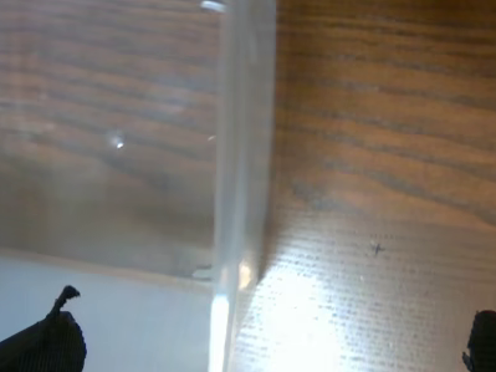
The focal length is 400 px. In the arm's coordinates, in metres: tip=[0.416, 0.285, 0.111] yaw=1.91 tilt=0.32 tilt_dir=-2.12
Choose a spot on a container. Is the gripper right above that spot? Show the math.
Container: pixel (75, 86)
Going straight down, the gripper lands at: (321, 224)
Gap right in the image ≈ -0.139 m
Gap up in the image ≈ 0.071 m
Image right, in the arm's axes = (cos(yaw), sin(yaw)) = (cos(1.91), sin(1.91)) = (-0.333, 0.943)
Image up, in the arm's axes = (-sin(yaw), cos(yaw)) = (-0.943, -0.333)
Move = gap right × image right + gap up × image up = -0.139 × (-0.333, 0.943) + 0.071 × (-0.943, -0.333) = (-0.021, -0.155) m
New position = tip + move = (0.416, 0.285) + (-0.021, -0.155) = (0.395, 0.130) m
Distance to move = √((-0.021)² + (-0.155)²) = 0.156 m
Lined up (within 0.02 m)? 0.156 ≥ 0.02, so no
